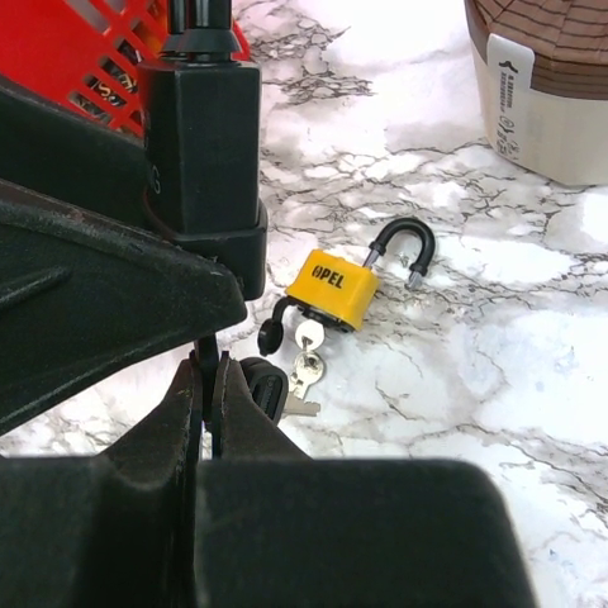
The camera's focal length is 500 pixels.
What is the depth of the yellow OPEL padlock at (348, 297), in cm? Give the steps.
Actual size ~ 4.7 cm
Edge pixels: (332, 255), (360, 329)
Apparent size = sqrt((360 - 332)**2 + (329 - 255)**2) = 79 px
Depth = focal length * actual size / apparent size = 500 * 4.7 / 79 = 29.7 cm
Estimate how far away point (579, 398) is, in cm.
24.8
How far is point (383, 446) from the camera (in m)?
0.29
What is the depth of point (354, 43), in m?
0.34
